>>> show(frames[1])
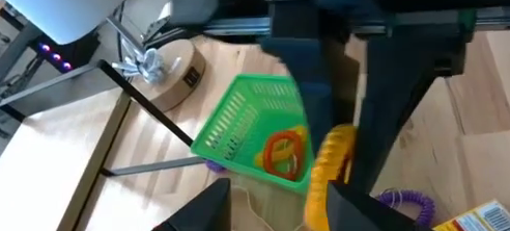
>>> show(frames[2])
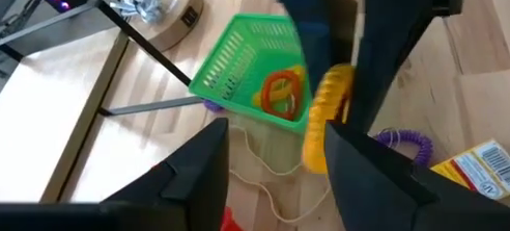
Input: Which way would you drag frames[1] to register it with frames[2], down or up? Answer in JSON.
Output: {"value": "up"}
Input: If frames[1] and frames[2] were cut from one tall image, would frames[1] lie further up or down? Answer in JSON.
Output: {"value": "up"}
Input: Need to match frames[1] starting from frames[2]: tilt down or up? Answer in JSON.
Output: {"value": "up"}
